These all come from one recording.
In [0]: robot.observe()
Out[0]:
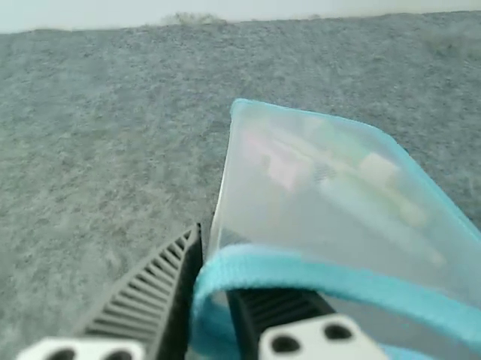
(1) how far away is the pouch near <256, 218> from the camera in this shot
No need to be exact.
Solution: ~20 centimeters
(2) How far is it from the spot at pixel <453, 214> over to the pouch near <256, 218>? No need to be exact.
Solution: ~12 centimeters
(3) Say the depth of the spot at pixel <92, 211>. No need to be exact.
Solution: ~22 centimeters
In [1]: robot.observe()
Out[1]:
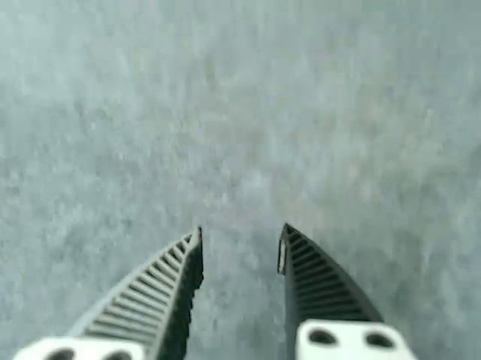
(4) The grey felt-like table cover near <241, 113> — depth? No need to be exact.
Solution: ~19 centimeters
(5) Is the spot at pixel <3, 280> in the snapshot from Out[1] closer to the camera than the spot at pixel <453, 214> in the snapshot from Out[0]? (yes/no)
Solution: yes
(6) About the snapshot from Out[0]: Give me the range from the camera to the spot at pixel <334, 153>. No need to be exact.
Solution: ~24 centimeters
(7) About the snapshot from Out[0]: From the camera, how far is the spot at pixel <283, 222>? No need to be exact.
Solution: ~20 centimeters
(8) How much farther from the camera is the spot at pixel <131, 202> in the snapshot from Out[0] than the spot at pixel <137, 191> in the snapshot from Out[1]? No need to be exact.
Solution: 4 centimeters
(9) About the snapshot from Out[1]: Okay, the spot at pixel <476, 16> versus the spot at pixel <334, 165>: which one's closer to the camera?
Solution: the spot at pixel <334, 165>
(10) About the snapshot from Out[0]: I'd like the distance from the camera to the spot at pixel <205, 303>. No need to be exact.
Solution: ~11 centimeters
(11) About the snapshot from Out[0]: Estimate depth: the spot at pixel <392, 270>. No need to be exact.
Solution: ~18 centimeters
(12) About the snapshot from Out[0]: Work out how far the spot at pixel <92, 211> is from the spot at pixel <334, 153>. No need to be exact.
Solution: ~17 centimeters
